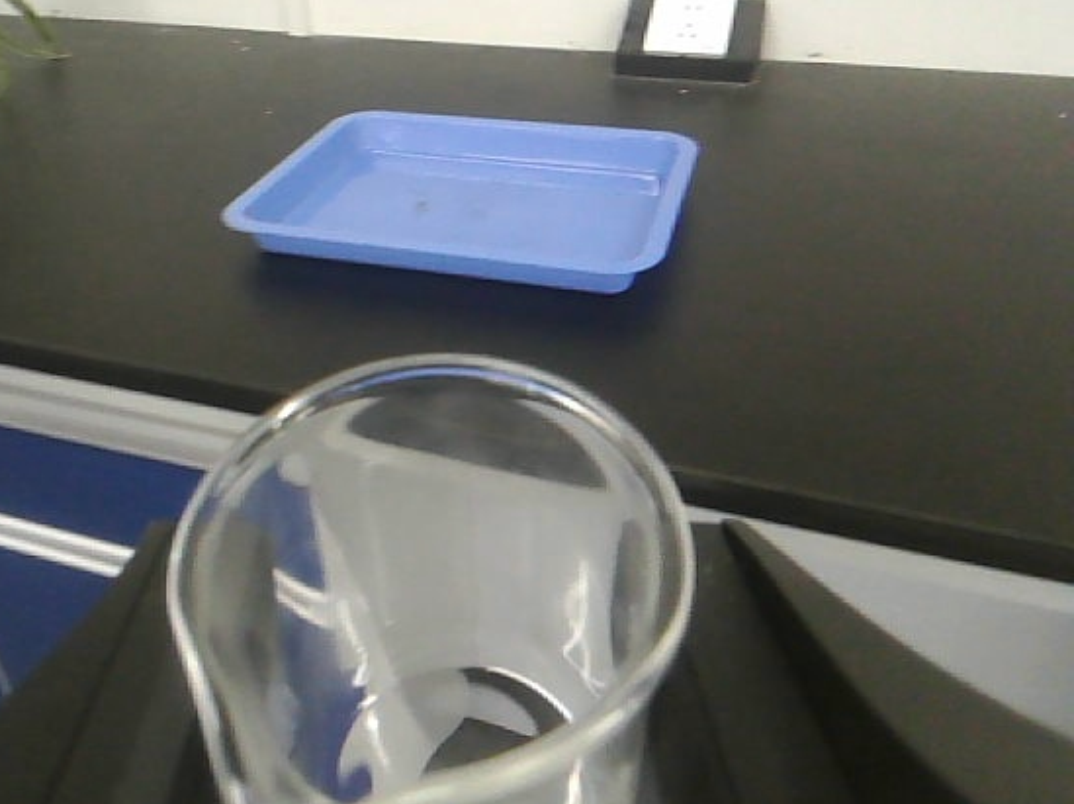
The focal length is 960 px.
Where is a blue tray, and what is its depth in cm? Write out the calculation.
Position in the image: (562, 206)
Endpoints: (257, 182), (675, 215)
Apparent span = sqrt((675 - 257)**2 + (215 - 182)**2) = 419 px
Real span ~ 32.6 cm
Depth = focal length * real span / apparent span = 960 * 32.6 / 419 = 74.7 cm
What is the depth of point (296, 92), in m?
1.058
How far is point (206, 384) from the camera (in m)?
0.595
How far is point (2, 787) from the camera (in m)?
0.071
